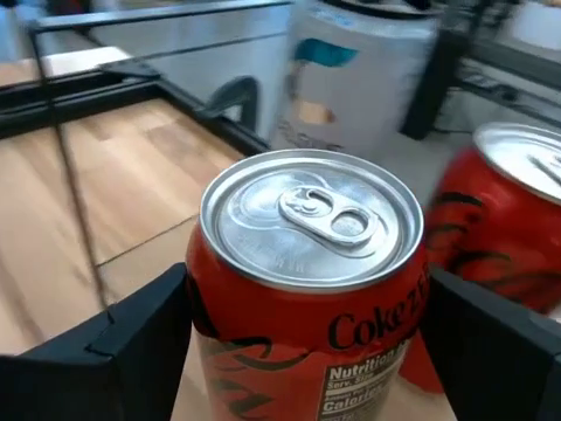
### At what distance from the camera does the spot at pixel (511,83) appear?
95.1 inches

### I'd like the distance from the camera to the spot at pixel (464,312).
3.2 inches

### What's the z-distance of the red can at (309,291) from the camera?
3.2 inches

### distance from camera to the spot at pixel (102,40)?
109.5 inches

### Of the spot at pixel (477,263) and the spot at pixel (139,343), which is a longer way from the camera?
the spot at pixel (477,263)

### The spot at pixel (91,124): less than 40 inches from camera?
yep

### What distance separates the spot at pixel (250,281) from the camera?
3.2 inches

